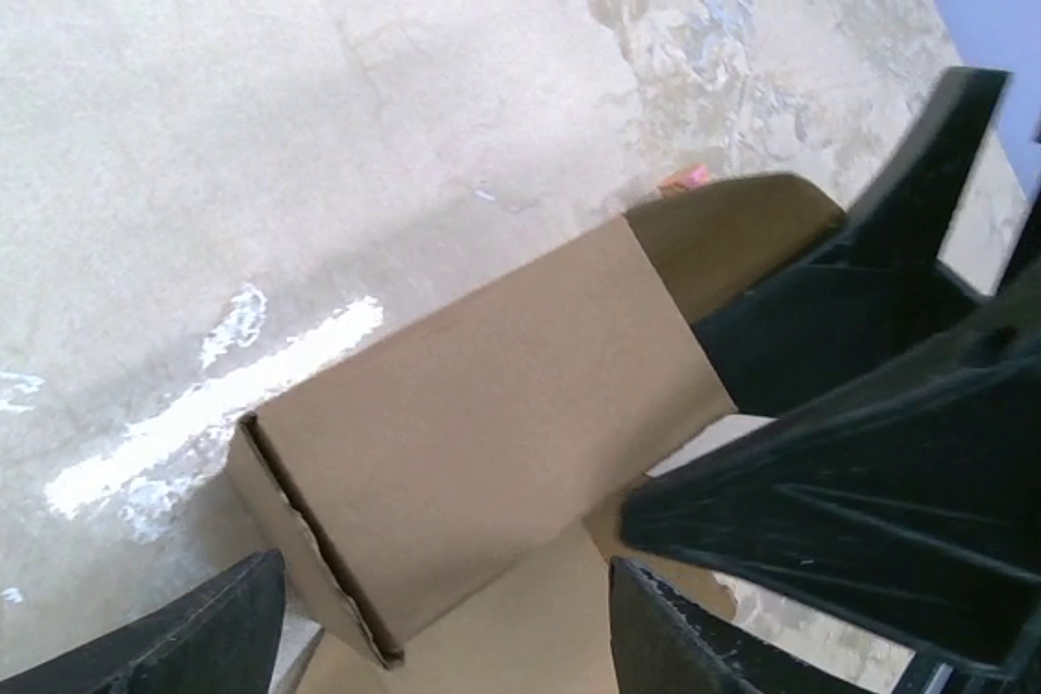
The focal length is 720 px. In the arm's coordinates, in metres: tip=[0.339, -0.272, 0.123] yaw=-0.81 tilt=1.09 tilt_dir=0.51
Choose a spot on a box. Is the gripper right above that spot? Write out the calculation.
Box: at (437, 482)
Spot straight below the gripper: (431, 569)
Gap right in the image ~ 0.000 m
Gap up in the image ~ 0.019 m
Image right, in the arm's axes = (cos(yaw), sin(yaw)) = (cos(-0.81), sin(-0.81)) = (0.689, -0.724)
Image up, in the arm's axes = (-sin(yaw), cos(yaw)) = (0.724, 0.689)
Move = gap right * image right + gap up * image up = 0.000 * (0.689, -0.724) + 0.019 * (0.724, 0.689) = (0.014, 0.013) m
New position = tip + move = (0.339, -0.272) + (0.014, 0.013) = (0.353, -0.259) m
Distance to move = sqrt(0.014**2 + 0.013**2) = 0.019 m
Lined up (within 0.02 m)? 0.019 < 0.02, so yes
